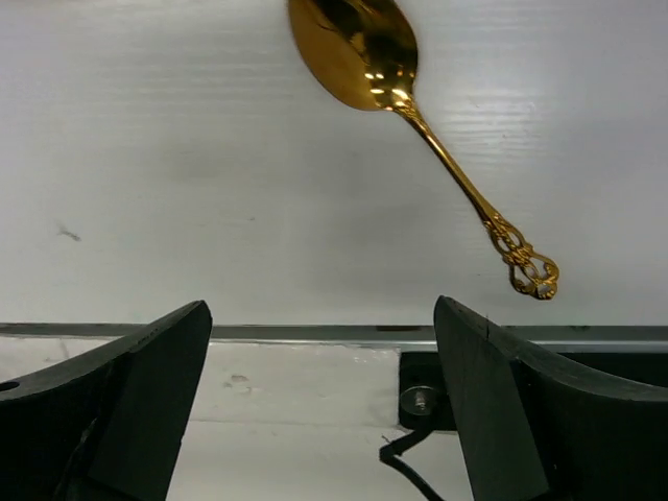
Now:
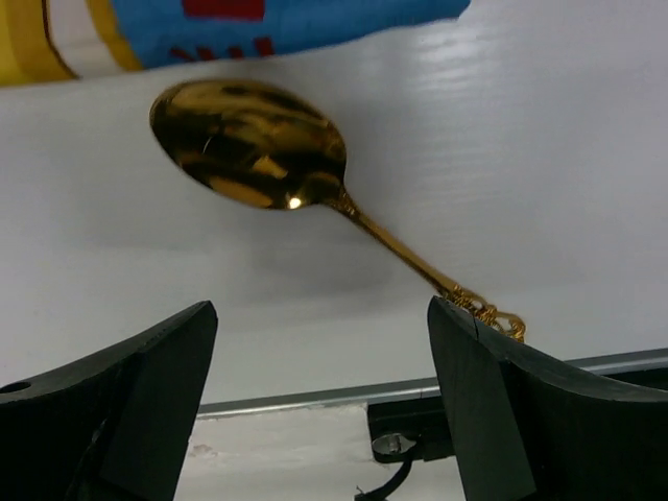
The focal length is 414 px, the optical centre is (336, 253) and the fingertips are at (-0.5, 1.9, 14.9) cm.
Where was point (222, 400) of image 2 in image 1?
[268, 324]
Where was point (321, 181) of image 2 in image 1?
[396, 85]
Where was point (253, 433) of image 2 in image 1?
[289, 368]
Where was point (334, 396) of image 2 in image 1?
[372, 334]
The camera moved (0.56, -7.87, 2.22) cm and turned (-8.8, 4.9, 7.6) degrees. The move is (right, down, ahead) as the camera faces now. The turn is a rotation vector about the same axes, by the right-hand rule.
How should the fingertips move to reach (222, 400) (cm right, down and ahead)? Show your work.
Same point in image 1: (268, 324)
Lens distortion: small
With the camera's turn undone = (268, 324) rotated by (8.8, -4.9, -7.6) degrees = (238, 271)
Parallax in y = 271 - 400 = -129 px
Pixels from centre = 271 - 253 = 18 px
Depth = (focal length * move down - pixels from centre * move ahead) / parallax = (414 * (-7.87) - 18 * 2.22) / (-129) = (-3258.18 - 39.96) / (-129) = -3298.14 / (-129) = 25.6 cm
Right of the camera = (x - centre x) * depth / focal length = (222 - 336) * 25.6 / 414 = -7.0 cm
Down from the camera = (y - centre y) * depth / focal length = (400 - 253) * 25.6 / 414 = 9.1 cm
From the fingertips = (right, down, depth) - fingertips = (-7.0, 9.1, 25.6) - (-0.5, 1.9, 14.9) = (-6.5, 7.2, 10.7) cm
Between the fingers? no
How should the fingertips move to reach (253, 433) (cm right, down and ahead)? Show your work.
Same point in image 1: (289, 368)
Lens distortion: small
With the camera's turn undone = (289, 368) rotated by (8.8, -4.9, -7.6) degrees = (266, 310)
Parallax in y = 310 - 433 = -123 px
Pixels from centre = 310 - 253 = 57 px
Depth = (focal length * move down - pixels from centre * move ahead) / parallax = (414 * (-7.87) - 57 * 2.22) / (-123) = (-3258.18 - 126.54) / (-123) = -3384.72 / (-123) = 27.5 cm
Right of the camera = (x - centre x) * depth / focal length = (253 - 336) * 27.5 / 414 = -5.5 cm
Down from the camera = (y - centre y) * depth / focal length = (433 - 253) * 27.5 / 414 = 12.0 cm
From the fingertips = (right, down, depth) - fingertips = (-5.5, 12.0, 27.5) - (-0.5, 1.9, 14.9) = (-5.0, 10.1, 12.6) cm
Between the fingers? no
